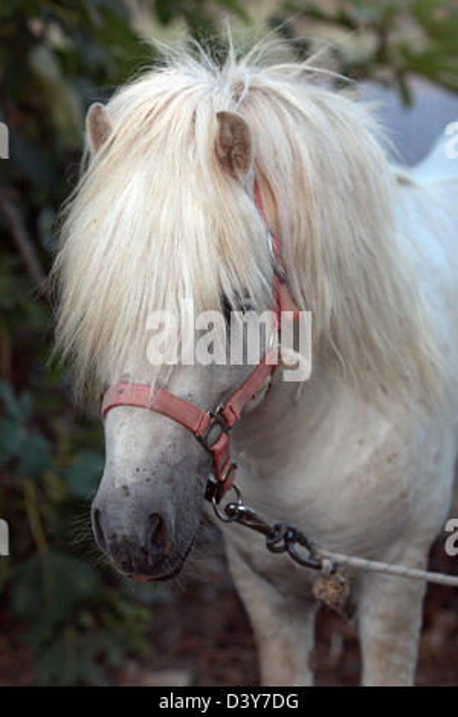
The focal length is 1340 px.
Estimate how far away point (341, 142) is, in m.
1.29
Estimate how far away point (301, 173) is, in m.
1.24
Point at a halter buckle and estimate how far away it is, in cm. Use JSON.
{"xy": [211, 426], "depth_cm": 118.2}
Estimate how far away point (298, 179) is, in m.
1.24
